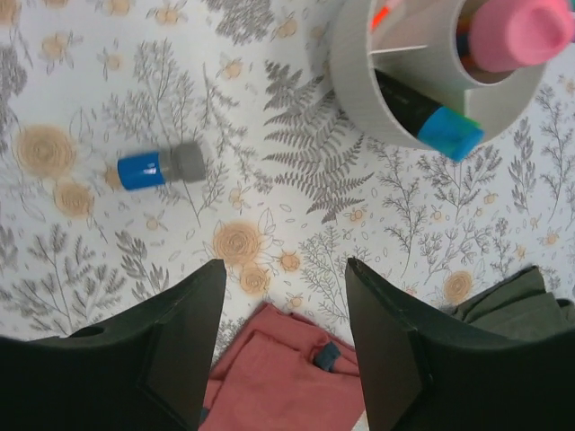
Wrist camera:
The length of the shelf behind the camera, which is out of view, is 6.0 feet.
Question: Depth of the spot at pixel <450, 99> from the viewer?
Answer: Close to 24.9 cm.

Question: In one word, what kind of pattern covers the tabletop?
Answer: Botanical

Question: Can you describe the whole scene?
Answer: Two dark gripper fingers reach in from the bottom over a light surface printed with leaves and round flower shapes. A small blue and grey object lies on the left, and pale containers holding colourful items stand at the upper right. Folded fabric lies near the bottom, reddish in the middle and dark green on the right.

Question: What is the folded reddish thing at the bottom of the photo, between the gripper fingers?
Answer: It looks like a folded piece of cloth.

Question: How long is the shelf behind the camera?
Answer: The shelf behind the camera is 6.0 feet long.

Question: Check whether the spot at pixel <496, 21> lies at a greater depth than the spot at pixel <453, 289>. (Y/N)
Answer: N

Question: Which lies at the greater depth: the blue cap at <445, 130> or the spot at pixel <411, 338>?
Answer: My answer is the blue cap at <445, 130>.

